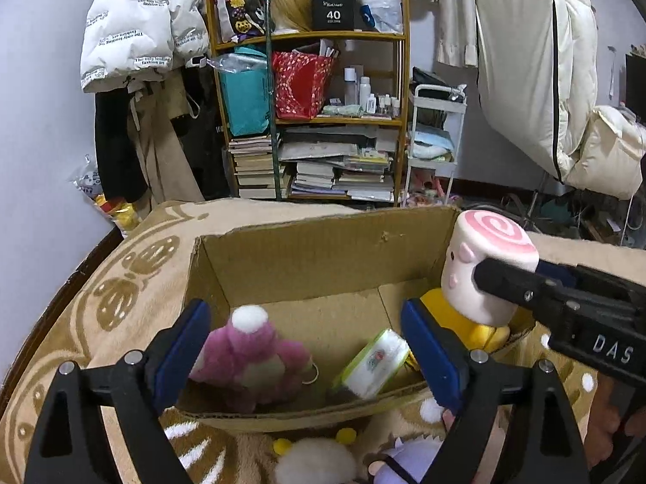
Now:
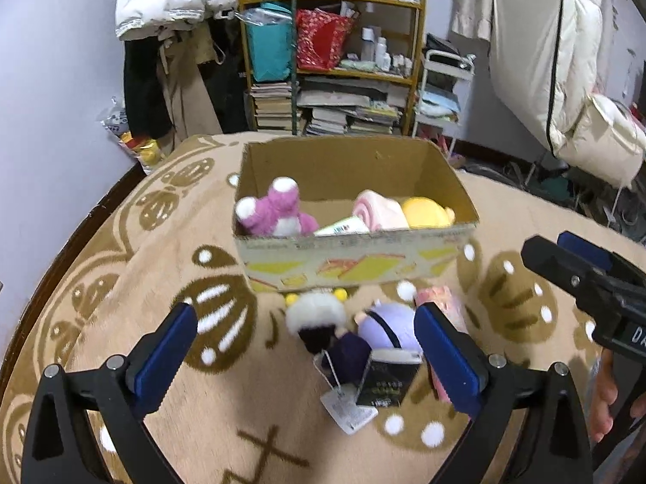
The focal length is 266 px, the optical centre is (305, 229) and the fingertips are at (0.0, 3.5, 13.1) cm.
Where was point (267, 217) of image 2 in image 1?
[229, 368]
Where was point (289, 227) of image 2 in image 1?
[265, 369]
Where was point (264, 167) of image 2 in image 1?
[228, 266]
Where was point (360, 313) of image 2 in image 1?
[375, 461]
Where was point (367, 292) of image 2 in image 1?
[381, 423]
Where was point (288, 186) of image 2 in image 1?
[255, 323]
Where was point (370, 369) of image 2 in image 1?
out of view
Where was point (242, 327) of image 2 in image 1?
[221, 473]
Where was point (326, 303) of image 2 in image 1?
[329, 460]
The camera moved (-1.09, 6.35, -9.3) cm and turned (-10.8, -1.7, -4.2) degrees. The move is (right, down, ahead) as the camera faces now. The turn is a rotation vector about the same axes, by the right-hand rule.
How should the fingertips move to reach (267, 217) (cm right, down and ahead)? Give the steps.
Same point in image 1: (229, 368)
Lens distortion: too large to triangulate
Estimated depth ≈ 24.1 cm
Right of the camera = (x - centre x) × depth / focal length = (267 - 305) × 24.1 / 266 = -3.4 cm
Down from the camera = (y - centre y) × depth / focal length = (217 - 229) × 24.1 / 266 = -1.1 cm
Offset = (right, down, depth) - fingertips = (-3.4, -1.1, 24.1) - (0.0, 3.5, 13.1) = (-3.4, -4.6, 11.0) cm
Is that point where the fingertips would close? no
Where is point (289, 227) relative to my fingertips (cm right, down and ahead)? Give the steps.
Same point in image 1: (265, 369)
Lens distortion: too large to triangulate
Estimated depth ≈ 25.8 cm
Right of the camera = (x - centre x) × depth / focal length = (289 - 305) × 25.8 / 266 = -1.6 cm
Down from the camera = (y - centre y) × depth / focal length = (227 - 229) × 25.8 / 266 = -0.2 cm
Offset = (right, down, depth) - fingertips = (-1.6, -0.2, 25.8) - (0.0, 3.5, 13.1) = (-1.6, -3.7, 12.7) cm
Is that point where the fingertips would close? no
